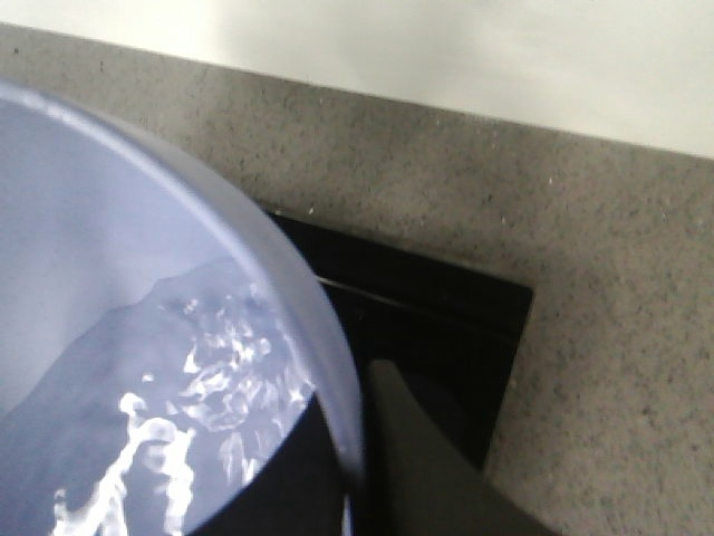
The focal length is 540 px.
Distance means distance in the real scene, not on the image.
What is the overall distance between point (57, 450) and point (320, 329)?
0.099 m

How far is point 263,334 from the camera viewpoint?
13.8 cm

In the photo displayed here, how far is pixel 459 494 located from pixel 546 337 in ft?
0.898

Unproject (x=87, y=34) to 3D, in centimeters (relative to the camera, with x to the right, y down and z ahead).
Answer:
(-24.8, -20.1, 49.9)

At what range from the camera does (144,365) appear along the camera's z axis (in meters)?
0.151

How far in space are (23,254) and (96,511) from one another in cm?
7.3

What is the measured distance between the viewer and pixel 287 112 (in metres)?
0.424

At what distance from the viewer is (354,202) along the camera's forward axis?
38.4 cm

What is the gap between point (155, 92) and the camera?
0.464 m

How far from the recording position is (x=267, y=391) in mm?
141

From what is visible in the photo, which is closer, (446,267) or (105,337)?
(105,337)

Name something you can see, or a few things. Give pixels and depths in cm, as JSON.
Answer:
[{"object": "light blue bowl", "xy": [135, 257], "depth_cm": 14.3}]

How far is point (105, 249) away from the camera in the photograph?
5.63 inches

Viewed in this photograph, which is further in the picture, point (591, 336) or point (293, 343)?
point (591, 336)

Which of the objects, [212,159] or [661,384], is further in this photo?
[212,159]

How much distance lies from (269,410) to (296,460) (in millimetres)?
66

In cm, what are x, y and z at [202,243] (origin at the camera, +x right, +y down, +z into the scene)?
(-3.9, -0.3, 13.5)

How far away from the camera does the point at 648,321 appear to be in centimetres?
31.4
